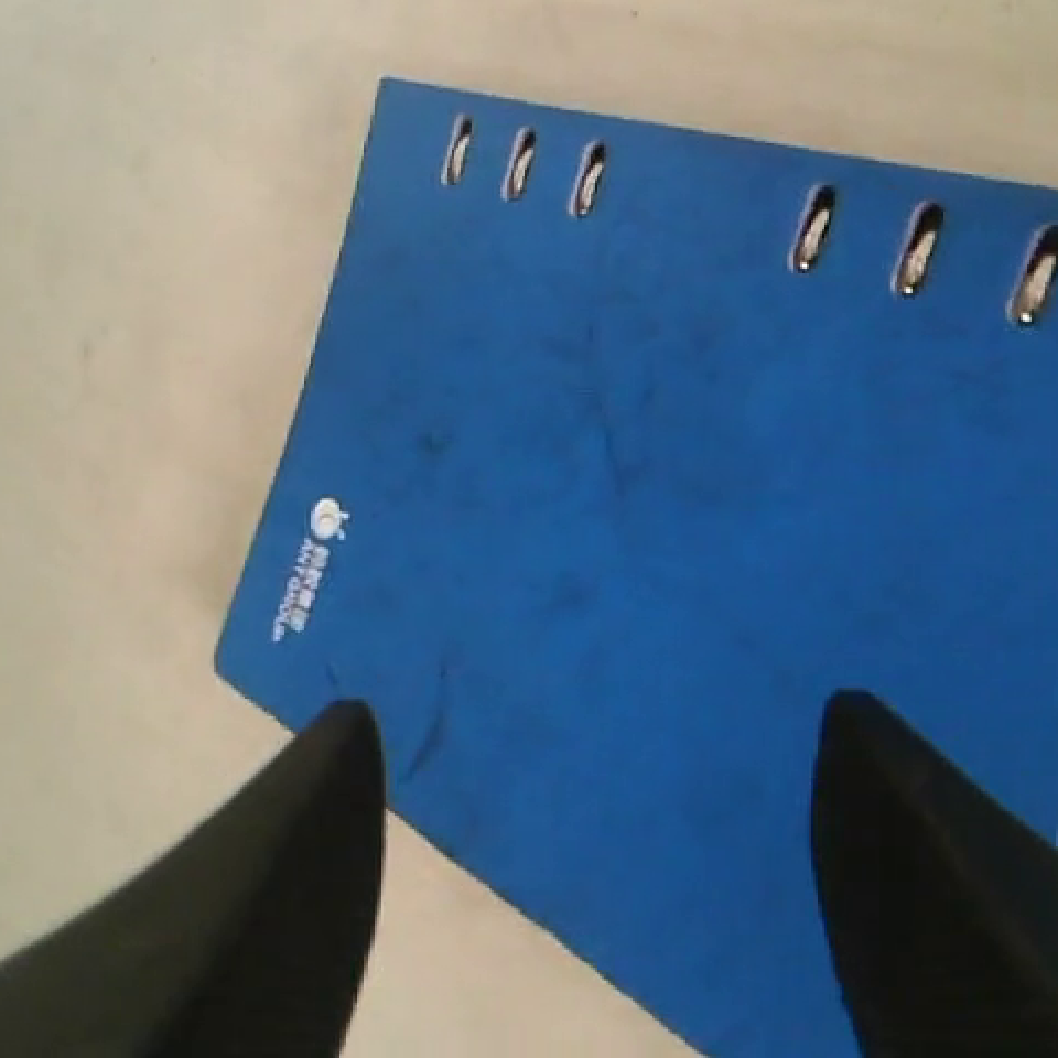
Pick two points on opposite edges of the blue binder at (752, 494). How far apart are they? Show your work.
Real size ≈ 15.3 cm
Edge pixels: (612, 981), (850, 159)
Size in the image = √((850 − 612)² + (981 − 159)²) = 856 px
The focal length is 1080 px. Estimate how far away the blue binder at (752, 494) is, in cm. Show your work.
Distance = focal length × real size / size in the image = 1080 × 15.3 / 856 = 19.3 cm
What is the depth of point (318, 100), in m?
0.306
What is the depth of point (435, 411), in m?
0.241
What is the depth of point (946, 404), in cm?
17.3
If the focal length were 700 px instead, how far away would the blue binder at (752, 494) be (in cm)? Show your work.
Distance = focal length × real size / size in the image = 700 × 15.3 / 856 = 12.5 cm
